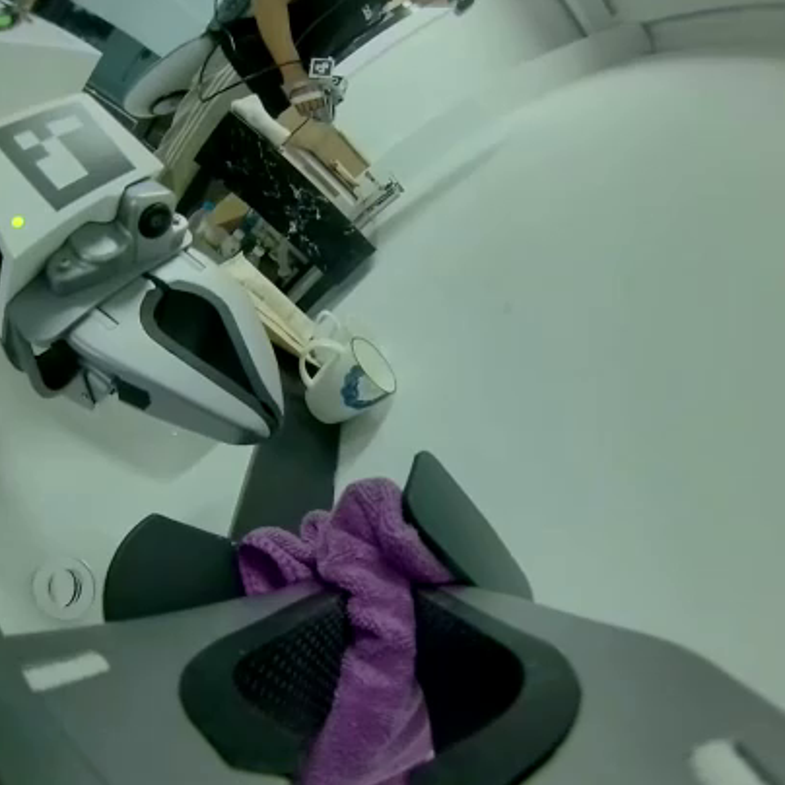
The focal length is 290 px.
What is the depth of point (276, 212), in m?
0.58
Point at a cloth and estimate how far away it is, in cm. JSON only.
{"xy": [362, 546], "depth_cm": 10.2}
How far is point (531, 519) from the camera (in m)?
0.17
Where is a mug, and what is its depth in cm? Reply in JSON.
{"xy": [354, 377], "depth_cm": 30.0}
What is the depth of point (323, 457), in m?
0.33
